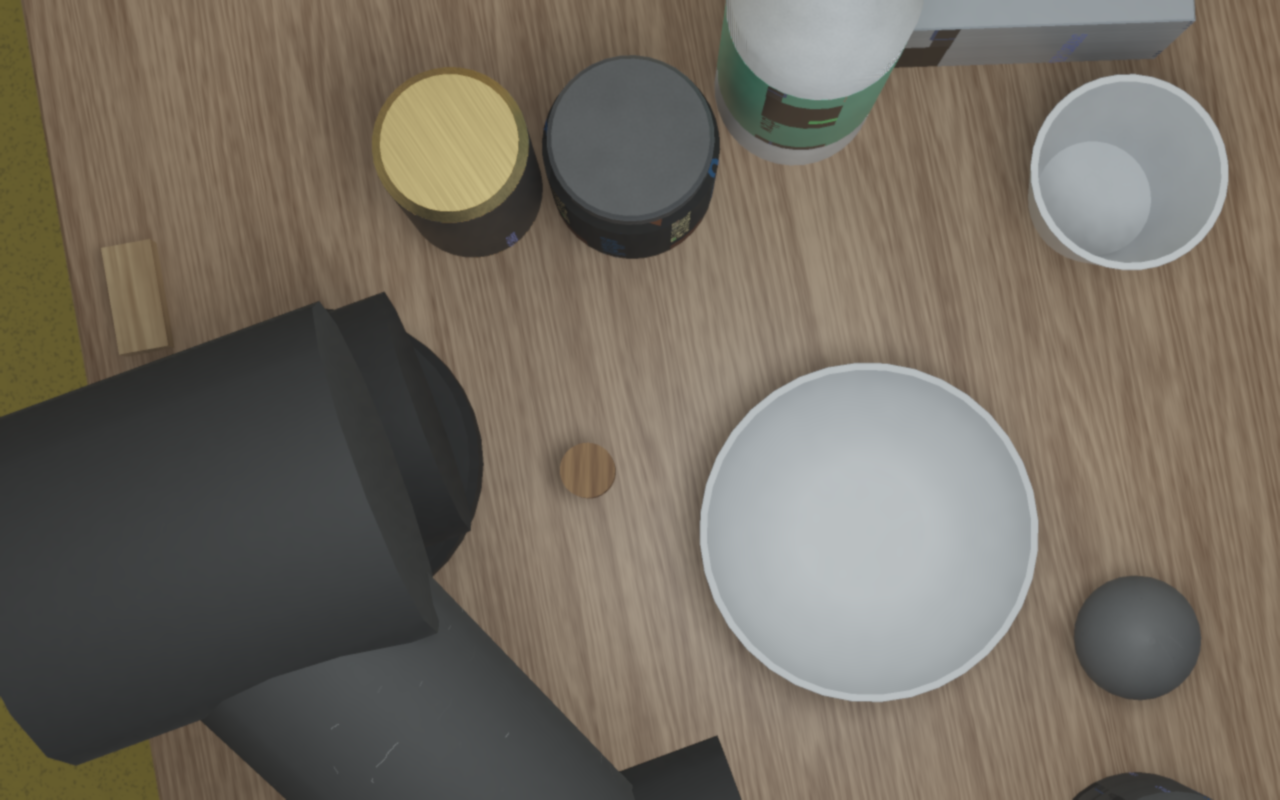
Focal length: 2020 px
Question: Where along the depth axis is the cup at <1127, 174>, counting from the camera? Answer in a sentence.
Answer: The distance between the lens and the cup at <1127, 174> is 96.3 centimeters.

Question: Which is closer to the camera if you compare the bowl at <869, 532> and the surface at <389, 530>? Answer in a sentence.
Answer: The bowl at <869, 532> and the surface at <389, 530> differ in depth, and the closer of them is the surface at <389, 530>.

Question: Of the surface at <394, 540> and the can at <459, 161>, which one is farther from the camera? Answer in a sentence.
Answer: Given the can at <459, 161> and the surface at <394, 540>, the farther one from the lens is the can at <459, 161>.

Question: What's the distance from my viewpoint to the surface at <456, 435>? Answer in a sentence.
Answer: Seen from the camera, the surface at <456, 435> lies at a depth of 92.6 centimeters.

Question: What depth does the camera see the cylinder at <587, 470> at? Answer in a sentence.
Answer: The camera sees the cylinder at <587, 470> at a depth of 93.0 centimeters.

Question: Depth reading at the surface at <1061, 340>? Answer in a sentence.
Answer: From where the picture was taken, the surface at <1061, 340> is about 96.3 centimeters away.

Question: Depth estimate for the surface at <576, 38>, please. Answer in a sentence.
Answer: In camera coordinates, the surface at <576, 38> has a depth of 97.3 centimeters.

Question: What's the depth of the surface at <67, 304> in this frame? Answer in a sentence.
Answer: By my estimate, the surface at <67, 304> is 166.1 centimeters from the camera.

